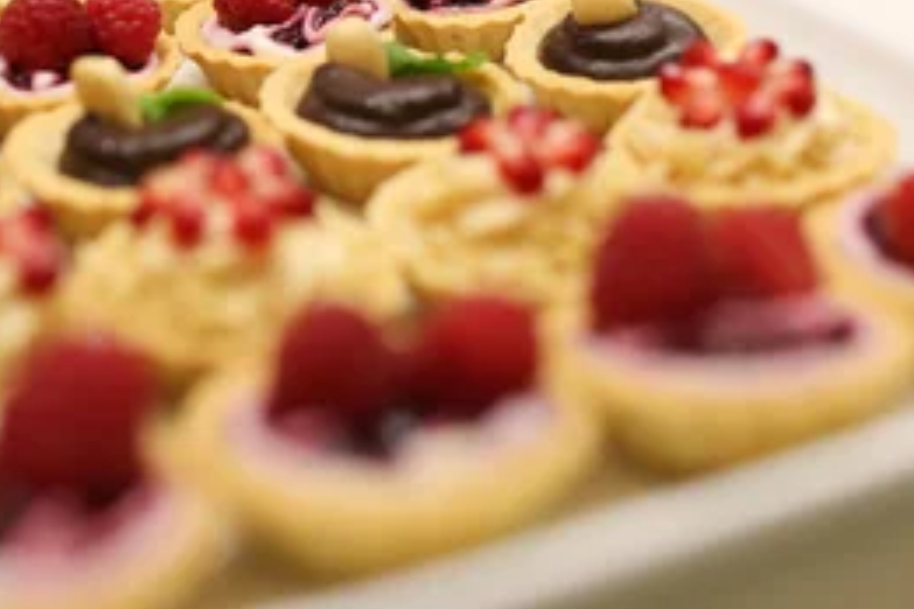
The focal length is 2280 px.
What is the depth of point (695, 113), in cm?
36.8
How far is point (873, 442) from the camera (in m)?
0.30
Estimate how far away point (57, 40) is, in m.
0.41
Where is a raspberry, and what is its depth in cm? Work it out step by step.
Position in the image: (78, 418)
Endpoints: (43, 491), (113, 344)
Apparent size = √((113 − 43)² + (491 − 344)²) = 163 px
Physical size ≈ 2.0 cm
Depth = focal length × physical size / apparent size = 2280 × 2.0 / 163 = 28.0 cm
